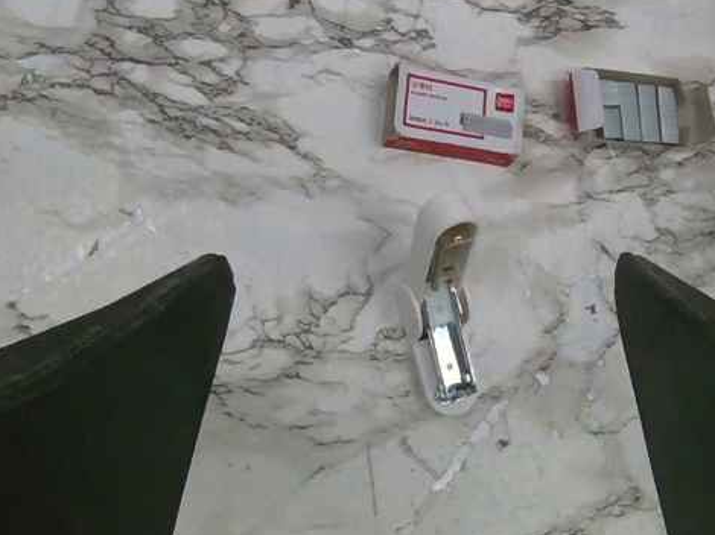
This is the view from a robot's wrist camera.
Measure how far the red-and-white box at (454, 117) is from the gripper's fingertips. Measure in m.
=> 0.184 meters.
